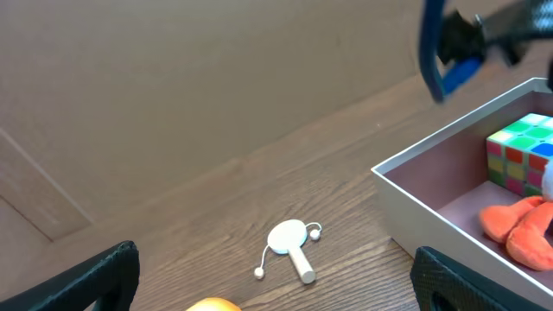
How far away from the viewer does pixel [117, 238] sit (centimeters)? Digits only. 52.2
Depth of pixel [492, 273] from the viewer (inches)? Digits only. 5.8
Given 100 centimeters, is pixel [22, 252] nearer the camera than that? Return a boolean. true
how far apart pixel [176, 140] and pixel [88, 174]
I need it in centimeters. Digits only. 19.8
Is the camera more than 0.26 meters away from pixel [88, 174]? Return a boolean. true
